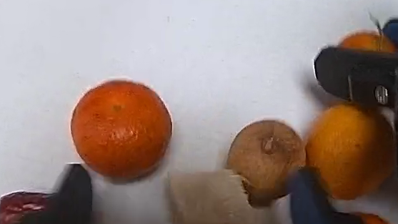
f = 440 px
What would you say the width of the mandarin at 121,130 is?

33 millimetres

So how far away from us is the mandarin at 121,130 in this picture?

133 millimetres

